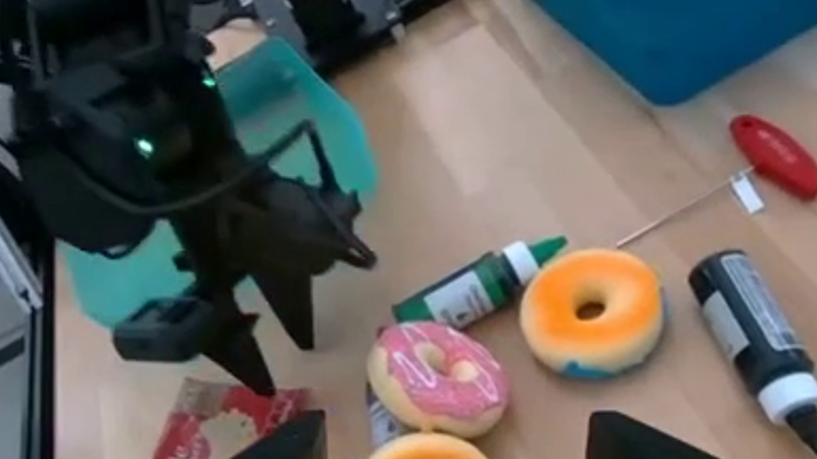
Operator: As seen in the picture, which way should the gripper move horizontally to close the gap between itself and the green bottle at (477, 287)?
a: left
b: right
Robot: b
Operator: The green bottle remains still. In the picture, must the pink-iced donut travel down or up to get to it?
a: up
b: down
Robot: a
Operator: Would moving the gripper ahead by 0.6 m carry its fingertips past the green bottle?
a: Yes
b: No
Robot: a
